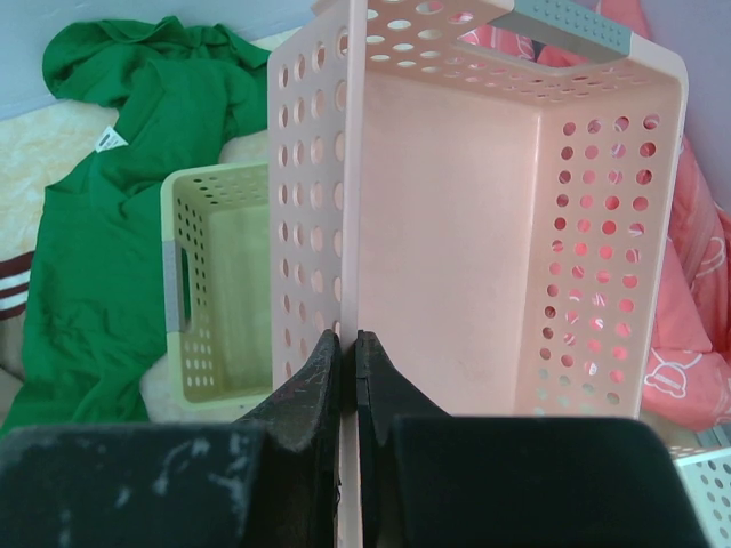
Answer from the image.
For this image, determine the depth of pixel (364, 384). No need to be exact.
Maybe 10 cm.
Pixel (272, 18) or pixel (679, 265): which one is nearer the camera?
Should be pixel (679, 265).
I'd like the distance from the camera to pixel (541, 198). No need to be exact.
It's about 27 cm away.
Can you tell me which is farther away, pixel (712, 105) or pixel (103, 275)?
It would be pixel (103, 275).
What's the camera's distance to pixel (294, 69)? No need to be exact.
17 cm or so.
